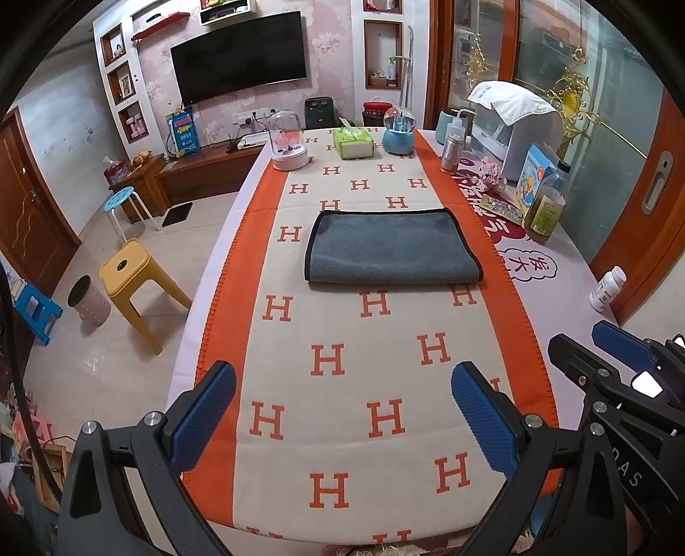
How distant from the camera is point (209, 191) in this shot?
1.977 metres

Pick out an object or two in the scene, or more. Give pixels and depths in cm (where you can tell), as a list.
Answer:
- snow globe [398, 130]: 67.6 cm
- grey towel [391, 248]: 45.4 cm
- glass dome [289, 143]
- tissue box [353, 143]: 66.7 cm

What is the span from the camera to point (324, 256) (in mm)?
431

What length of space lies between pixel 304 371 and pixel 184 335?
215mm

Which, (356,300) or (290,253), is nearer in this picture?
(356,300)

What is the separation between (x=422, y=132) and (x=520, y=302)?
0.807 metres

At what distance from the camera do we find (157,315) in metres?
1.301

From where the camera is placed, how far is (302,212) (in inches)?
21.80

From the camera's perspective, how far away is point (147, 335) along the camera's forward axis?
3.507ft

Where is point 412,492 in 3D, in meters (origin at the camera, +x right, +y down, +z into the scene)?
(0.084, 0.241, 0.235)

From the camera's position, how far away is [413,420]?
0.961ft

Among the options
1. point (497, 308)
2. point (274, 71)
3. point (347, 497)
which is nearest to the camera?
point (347, 497)

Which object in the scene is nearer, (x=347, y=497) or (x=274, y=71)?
(x=347, y=497)

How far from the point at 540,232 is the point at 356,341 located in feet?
1.585

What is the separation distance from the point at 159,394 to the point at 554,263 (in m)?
1.621

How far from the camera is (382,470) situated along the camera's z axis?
0.256 m

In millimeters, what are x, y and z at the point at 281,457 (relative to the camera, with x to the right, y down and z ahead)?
(-74, 206, 269)

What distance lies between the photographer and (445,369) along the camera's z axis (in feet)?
1.087
